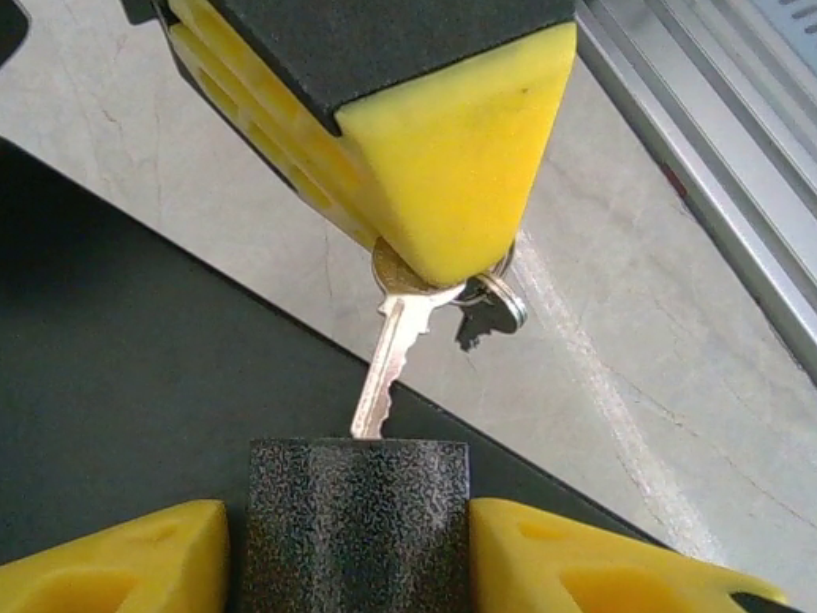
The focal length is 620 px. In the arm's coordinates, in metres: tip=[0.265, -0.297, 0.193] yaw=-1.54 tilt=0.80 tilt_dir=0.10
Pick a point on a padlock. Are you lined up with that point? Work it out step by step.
Padlock: pixel (354, 526)
Spot straight below the gripper: (347, 533)
Error right in the image ≈ 0.002 m
Error up in the image ≈ 0.002 m
Image right, in the arm's axes = (cos(yaw), sin(yaw)) = (cos(-1.54), sin(-1.54)) = (0.031, -1.000)
Image up, in the arm's axes = (-sin(yaw), cos(yaw)) = (1.000, 0.031)
Move = error right * image right + error up * image up = 0.002 * (0.031, -1.000) + 0.002 * (1.000, 0.031) = (0.002, -0.002) m
New position = tip + move = (0.265, -0.297) + (0.002, -0.002) = (0.267, -0.299) m
Length of the move = sqrt(0.002^2 + (-0.002)^2) = 0.003 m
Lined up (within 0.02 m)? 0.003 < 0.02, so yes
